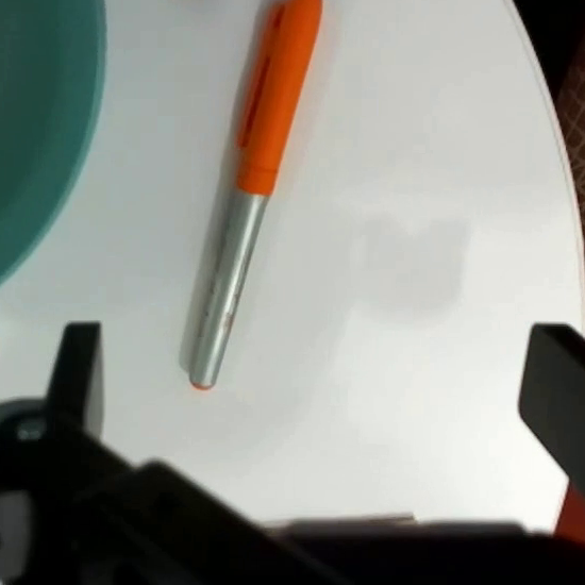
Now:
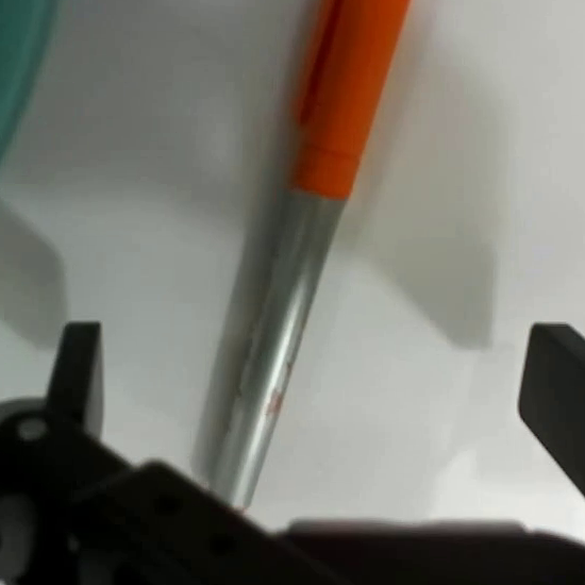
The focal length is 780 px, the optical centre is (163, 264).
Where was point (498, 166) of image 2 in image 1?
[369, 172]
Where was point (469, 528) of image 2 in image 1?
on the gripper
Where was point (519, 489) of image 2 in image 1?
[391, 379]
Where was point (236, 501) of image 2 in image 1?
[205, 384]
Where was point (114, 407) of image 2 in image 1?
[127, 324]
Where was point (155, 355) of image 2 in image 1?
[153, 291]
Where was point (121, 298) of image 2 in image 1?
[131, 255]
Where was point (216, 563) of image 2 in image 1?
on the gripper
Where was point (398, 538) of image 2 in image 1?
on the gripper
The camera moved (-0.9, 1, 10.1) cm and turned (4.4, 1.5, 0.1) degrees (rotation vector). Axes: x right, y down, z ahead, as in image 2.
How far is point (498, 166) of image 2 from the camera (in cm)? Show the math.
Same point in image 1: (369, 172)
Lens distortion: small
Without the rotation = (369, 172) rotated by (-4.4, -1.5, -0.1) degrees = (346, 232)
Parallax in x = 346 − 498 = -152 px
Pixels from centre = 346 − 163 = 183 px
Depth = (focal length × move right − pixels from centre × move ahead) / parallax = (780 × (-0.9) − 183 × 10.1) / (-152) = (-702 − 1848.3) / (-152) = -2550.3 / (-152) = 16.8 cm
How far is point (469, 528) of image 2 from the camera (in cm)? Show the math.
Same point in image 1: it moves with the camera, so can't triangulate
Depth by eye ≈ 9.7 cm
